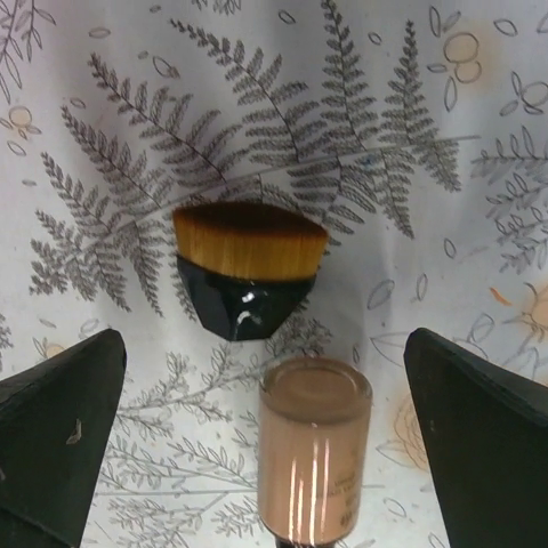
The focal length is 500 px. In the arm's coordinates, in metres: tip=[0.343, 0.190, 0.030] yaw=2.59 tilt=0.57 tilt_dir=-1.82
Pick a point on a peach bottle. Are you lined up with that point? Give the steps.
Peach bottle: pixel (313, 445)
Spot straight below the gripper: (266, 336)
Error right in the image ≈ 0.016 m
Error up in the image ≈ -0.029 m
Image right, in the arm's axes = (cos(yaw), sin(yaw)) = (cos(2.59), sin(2.59)) = (-0.852, 0.524)
Image up, in the arm's axes = (-sin(yaw), cos(yaw)) = (-0.524, -0.852)
Move = error right · image right + error up · image up = 0.016 · (-0.852, 0.524) + (-0.029) · (-0.524, -0.852) = (0.002, 0.033) m
New position = tip + move = (0.343, 0.190) + (0.002, 0.033) = (0.345, 0.223) m
Distance to move = √(0.002² + 0.033²) = 0.033 m
Lined up (within 0.02 m)? 0.033 ≥ 0.02, so no
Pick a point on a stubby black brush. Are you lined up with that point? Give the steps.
Stubby black brush: pixel (247, 268)
Spot straight below the gripper: (266, 336)
Error right in the image ≈ -0.005 m
Error up in the image ≈ 0.023 m
Image right, in the arm's axes = (cos(yaw), sin(yaw)) = (cos(2.59), sin(2.59)) = (-0.852, 0.524)
Image up, in the arm's axes = (-sin(yaw), cos(yaw)) = (-0.524, -0.852)
Move = error right · image right + error up · image up = -0.005 · (-0.852, 0.524) + 0.023 · (-0.524, -0.852) = (-0.008, -0.022) m
New position = tip + move = (0.343, 0.190) + (-0.008, -0.022) = (0.335, 0.168) m
Distance to move = √((-0.008)² + (-0.022)²) = 0.023 m
Lined up (within 0.02 m)? 0.023 ≥ 0.02, so no
